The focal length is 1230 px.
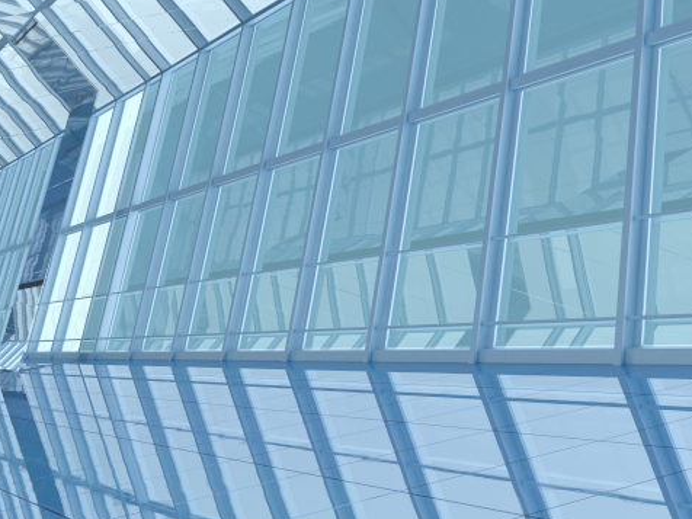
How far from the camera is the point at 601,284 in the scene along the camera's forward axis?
41.8 meters

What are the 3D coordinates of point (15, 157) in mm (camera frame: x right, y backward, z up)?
(-8140, -32589, 2568)

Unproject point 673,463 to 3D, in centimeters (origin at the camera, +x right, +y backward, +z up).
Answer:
(129, -523, -77)

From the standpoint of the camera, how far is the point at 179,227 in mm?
36795

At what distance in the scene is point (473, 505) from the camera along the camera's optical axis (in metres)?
5.09

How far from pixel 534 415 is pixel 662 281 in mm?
37774

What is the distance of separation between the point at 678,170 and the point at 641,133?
121 feet

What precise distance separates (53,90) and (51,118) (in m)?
4.80

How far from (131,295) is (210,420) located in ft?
93.6

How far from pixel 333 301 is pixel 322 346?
3.68 feet

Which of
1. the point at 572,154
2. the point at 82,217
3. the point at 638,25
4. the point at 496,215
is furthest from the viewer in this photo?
the point at 572,154

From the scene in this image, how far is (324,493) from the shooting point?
5869 mm

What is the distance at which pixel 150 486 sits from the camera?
6907 mm

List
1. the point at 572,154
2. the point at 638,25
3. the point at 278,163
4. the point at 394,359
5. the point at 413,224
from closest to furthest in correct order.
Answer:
the point at 638,25, the point at 394,359, the point at 278,163, the point at 413,224, the point at 572,154

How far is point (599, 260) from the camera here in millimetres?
41826

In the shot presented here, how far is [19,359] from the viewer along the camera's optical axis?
21.9m

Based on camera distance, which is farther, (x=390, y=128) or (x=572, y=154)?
(x=572, y=154)

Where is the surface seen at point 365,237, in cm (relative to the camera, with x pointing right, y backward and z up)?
(53, -3571, 59)

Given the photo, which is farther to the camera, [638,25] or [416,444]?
[638,25]

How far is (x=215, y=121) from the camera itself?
37.7 metres

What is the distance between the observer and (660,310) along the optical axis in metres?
43.6

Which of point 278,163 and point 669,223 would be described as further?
point 669,223

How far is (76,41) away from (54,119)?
33.2 feet
